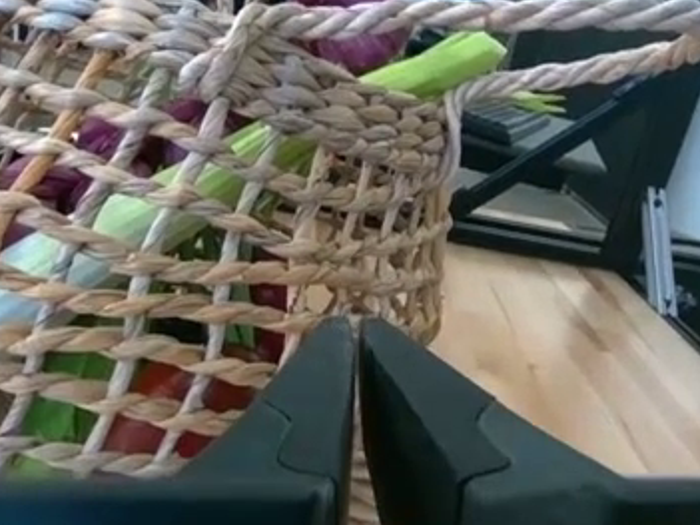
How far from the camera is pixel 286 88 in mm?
130

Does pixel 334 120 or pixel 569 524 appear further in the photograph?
pixel 334 120

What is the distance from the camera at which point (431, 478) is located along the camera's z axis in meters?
0.068

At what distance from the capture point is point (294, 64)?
0.426 feet

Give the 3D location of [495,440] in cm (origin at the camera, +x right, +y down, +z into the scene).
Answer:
(1.4, 1.8, 6.7)

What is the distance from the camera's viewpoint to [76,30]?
0.410ft

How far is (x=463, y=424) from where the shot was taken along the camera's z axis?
0.070m

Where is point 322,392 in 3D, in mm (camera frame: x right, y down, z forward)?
(-3, 15, 76)

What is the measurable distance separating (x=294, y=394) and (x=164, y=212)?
0.061 meters

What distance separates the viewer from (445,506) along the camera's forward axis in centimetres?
6.4

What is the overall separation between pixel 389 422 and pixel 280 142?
6.9 centimetres

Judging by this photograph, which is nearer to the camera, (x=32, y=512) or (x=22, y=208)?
(x=32, y=512)

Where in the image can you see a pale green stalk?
(439, 64)

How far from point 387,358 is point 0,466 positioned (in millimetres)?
81

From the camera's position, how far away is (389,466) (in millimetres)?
84

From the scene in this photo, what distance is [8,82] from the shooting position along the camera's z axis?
4.86 inches
